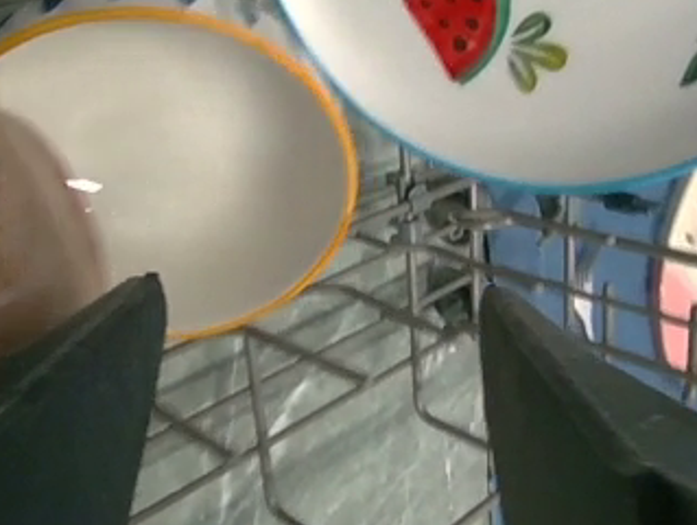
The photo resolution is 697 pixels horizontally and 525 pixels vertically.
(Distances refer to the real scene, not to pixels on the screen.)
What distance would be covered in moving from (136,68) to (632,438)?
17.4 centimetres

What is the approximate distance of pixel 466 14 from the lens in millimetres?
251

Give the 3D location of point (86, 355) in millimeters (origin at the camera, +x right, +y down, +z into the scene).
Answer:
(-33, 12, 110)

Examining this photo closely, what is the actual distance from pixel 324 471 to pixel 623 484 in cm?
35.5

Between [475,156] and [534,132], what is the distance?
0.73 inches

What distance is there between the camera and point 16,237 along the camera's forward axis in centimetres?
14.5

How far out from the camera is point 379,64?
26.8 cm

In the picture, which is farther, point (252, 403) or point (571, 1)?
point (252, 403)

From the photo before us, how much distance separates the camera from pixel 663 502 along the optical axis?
0.06m

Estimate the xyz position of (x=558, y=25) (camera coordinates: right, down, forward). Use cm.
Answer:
(5.9, -6.7, 23.5)

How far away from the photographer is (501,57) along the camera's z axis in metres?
0.25

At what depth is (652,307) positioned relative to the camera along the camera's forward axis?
23.96 inches

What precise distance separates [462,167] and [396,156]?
0.15 m

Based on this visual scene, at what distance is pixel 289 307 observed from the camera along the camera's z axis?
1.232 ft

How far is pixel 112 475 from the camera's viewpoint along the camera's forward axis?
0.12 meters

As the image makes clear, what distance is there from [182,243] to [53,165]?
8.3cm

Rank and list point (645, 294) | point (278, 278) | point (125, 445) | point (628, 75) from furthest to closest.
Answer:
point (645, 294) > point (278, 278) > point (628, 75) > point (125, 445)

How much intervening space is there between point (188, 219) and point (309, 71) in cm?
6.6

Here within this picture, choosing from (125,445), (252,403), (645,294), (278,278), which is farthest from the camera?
(645,294)

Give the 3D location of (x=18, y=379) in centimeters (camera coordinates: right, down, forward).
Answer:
(-3.8, 1.3, 9.9)

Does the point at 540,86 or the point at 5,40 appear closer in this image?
the point at 5,40

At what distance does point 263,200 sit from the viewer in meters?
0.25
